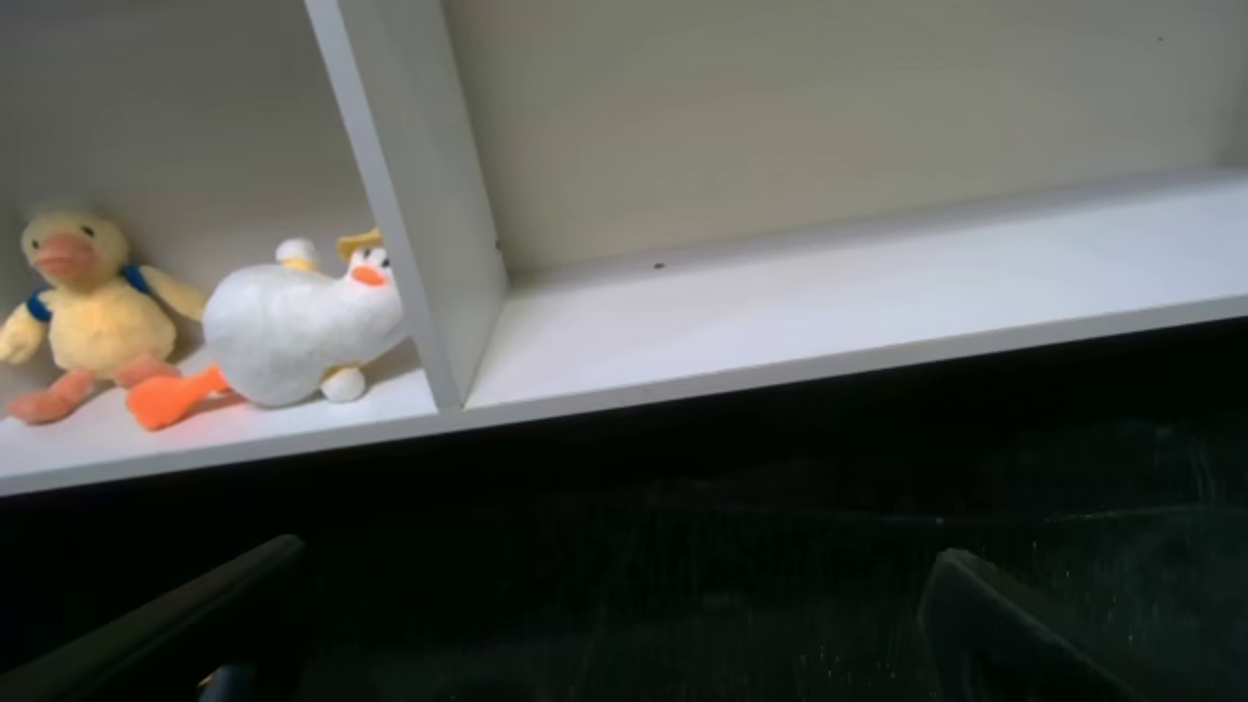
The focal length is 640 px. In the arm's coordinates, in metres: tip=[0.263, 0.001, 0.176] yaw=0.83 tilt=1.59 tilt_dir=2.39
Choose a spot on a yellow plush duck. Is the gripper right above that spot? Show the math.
Yellow plush duck: at (102, 320)
Going straight down, the gripper lands: below the image
Offset right in the image ≈ -0.332 m
Offset up in the image ≈ 0.277 m
Image right, in the arm's axes = (cos(yaw), sin(yaw)) = (cos(0.83), sin(0.83)) = (0.675, 0.738)
Image up, in the arm's axes = (-sin(yaw), cos(yaw)) = (-0.738, 0.675)
Move = offset right × image right + offset up × image up = -0.332 × (0.675, 0.738) + 0.277 × (-0.738, 0.675) = (-0.429, -0.058) m
Goal = tip + move = (0.263, 0.001) + (-0.429, -0.058) = (-0.166, -0.057) m
Length of the move = √((-0.429)² + (-0.058)²) = 0.433 m
Lined up (within 0.02 m)? 0.433 ≥ 0.02, so no
